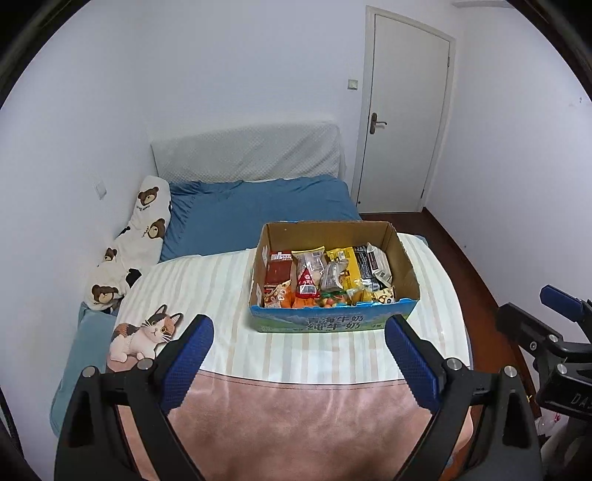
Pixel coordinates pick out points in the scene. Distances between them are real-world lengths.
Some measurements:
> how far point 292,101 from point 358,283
1.37 meters.
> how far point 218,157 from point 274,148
0.42 meters.
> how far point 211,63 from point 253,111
0.49 meters.
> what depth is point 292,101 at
1.32 meters.
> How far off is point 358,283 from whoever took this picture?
0.51 meters.
